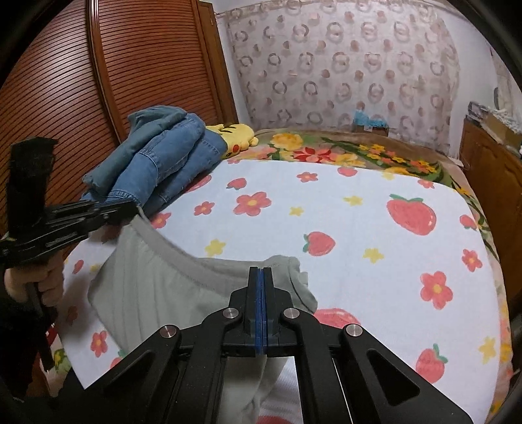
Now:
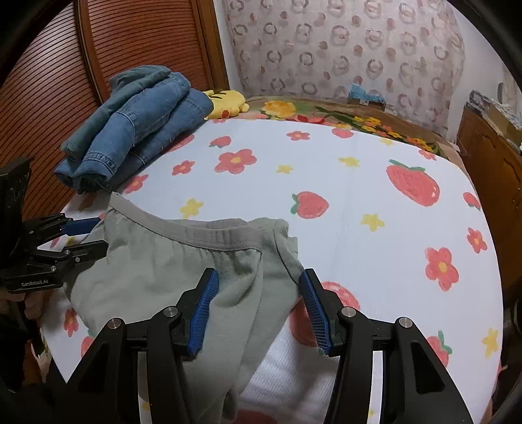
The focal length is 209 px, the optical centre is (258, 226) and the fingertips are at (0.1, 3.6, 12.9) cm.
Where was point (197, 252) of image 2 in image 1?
[222, 287]
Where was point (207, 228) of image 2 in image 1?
[231, 266]
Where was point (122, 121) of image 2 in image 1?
[146, 162]
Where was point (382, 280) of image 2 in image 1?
[382, 304]
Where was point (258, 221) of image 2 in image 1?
[274, 258]
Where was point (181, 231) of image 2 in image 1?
[208, 267]
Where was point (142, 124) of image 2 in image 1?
[164, 166]
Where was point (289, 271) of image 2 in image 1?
[300, 297]
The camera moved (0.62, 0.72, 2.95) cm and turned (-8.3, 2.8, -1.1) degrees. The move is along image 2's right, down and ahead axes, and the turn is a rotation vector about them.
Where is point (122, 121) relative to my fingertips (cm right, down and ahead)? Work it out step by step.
Same point in image 1: (146, 162)
Lens distortion: too large to triangulate
Depth ~ 20.2 cm
Right of the camera ~ -17.6 cm
Down from the camera ~ -13.6 cm
From the fingertips = (right, down, depth) - fingertips = (-17.6, -13.6, 20.2) - (0.1, 3.6, 12.9) = (-17.7, -17.2, 7.3) cm
Between the fingers? no
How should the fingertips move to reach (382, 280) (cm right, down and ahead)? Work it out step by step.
Same point in image 1: (382, 304)
Lens distortion: too large to triangulate
Depth ~ 12.2 cm
Right of the camera ~ 8.6 cm
Down from the camera ~ 3.7 cm
From the fingertips = (right, down, depth) - fingertips = (8.6, 3.7, 12.2) - (0.1, 3.6, 12.9) = (8.5, 0.1, -0.7) cm
Between the fingers? no
